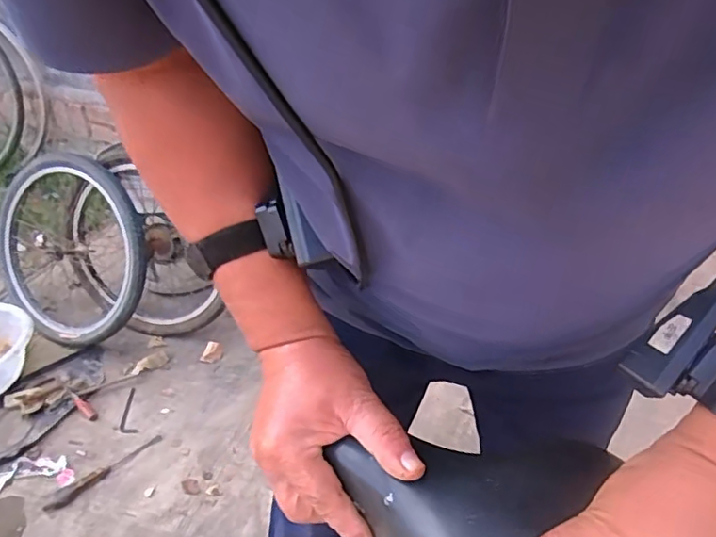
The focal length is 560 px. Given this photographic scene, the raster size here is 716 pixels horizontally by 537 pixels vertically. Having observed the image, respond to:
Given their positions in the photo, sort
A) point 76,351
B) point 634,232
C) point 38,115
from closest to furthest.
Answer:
point 634,232, point 76,351, point 38,115

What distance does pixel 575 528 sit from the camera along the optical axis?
26.6cm

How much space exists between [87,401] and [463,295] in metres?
1.340

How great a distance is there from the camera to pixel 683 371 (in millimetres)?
287

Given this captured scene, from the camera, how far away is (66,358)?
56.89 inches

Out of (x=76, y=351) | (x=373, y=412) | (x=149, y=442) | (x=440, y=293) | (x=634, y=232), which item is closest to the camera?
(x=634, y=232)

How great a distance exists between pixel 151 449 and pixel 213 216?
102.5cm

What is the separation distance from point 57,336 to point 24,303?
0.375 ft

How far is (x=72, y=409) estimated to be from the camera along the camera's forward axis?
54.10 inches

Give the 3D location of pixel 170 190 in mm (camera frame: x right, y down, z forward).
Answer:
(-111, -45, 359)

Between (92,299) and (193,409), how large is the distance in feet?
1.501

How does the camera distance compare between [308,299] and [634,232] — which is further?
[308,299]

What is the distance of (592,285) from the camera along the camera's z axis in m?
0.235

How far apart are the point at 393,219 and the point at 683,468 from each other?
0.193 metres

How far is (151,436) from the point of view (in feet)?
4.130

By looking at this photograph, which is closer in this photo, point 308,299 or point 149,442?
point 308,299

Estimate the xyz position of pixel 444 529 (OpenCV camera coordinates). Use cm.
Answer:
(4.9, 14.7, 30.2)

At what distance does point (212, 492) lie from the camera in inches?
45.44

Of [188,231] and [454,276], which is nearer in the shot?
[454,276]

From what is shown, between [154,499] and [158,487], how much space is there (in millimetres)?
26

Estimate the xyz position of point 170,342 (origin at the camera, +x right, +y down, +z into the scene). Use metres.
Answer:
(-0.482, 0.200, 1.527)

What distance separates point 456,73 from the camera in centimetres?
16.3

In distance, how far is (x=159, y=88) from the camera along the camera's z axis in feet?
1.098
